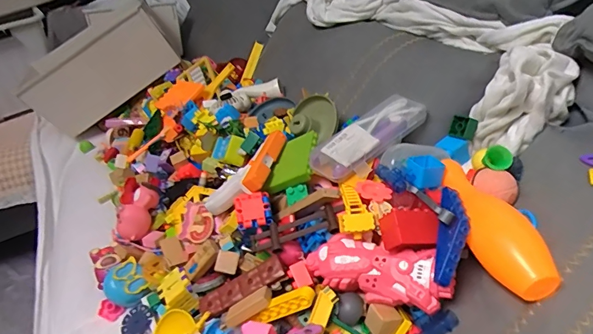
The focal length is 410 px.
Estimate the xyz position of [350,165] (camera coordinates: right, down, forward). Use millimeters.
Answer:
(70, -2, 539)

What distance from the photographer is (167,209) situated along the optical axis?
0.776 metres

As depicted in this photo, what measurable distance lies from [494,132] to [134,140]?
0.786m

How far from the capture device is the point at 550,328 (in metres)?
0.396

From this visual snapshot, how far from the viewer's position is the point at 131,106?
46.12 inches

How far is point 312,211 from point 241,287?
0.443 ft

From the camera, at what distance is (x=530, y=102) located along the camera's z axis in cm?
54.5

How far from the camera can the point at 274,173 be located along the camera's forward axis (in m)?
0.609

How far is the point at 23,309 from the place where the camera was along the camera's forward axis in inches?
46.65

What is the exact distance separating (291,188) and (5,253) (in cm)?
120.5

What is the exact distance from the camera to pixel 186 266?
61.3 centimetres

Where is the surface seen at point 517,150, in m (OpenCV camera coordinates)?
(0.304, -0.022, 0.568)

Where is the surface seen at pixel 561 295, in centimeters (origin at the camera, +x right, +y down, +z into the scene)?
(26.2, 12.7, 40.8)

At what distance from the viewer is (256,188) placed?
1.888 ft

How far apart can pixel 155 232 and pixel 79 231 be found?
25.8cm

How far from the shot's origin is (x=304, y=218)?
0.561 metres

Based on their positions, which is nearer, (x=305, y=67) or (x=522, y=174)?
(x=522, y=174)

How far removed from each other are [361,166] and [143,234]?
0.420 meters

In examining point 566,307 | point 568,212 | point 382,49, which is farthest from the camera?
point 382,49

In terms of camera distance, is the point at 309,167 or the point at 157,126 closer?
the point at 309,167

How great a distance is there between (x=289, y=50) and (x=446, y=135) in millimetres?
435

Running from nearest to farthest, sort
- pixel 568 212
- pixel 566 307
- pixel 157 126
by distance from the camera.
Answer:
pixel 566 307
pixel 568 212
pixel 157 126

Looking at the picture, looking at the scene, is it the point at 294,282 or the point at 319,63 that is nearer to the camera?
the point at 294,282
